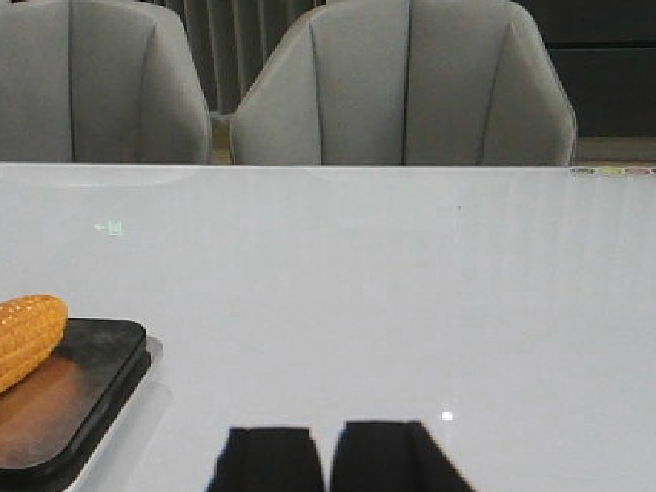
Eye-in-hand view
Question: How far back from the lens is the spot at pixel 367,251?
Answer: 26.2 inches

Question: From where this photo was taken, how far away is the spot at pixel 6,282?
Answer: 24.6 inches

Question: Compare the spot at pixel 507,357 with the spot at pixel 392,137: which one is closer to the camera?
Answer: the spot at pixel 507,357

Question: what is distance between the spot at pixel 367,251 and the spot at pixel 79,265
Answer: 9.9 inches

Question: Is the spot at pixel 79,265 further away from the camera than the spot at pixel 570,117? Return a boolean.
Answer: false

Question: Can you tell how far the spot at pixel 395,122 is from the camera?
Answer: 46.2 inches

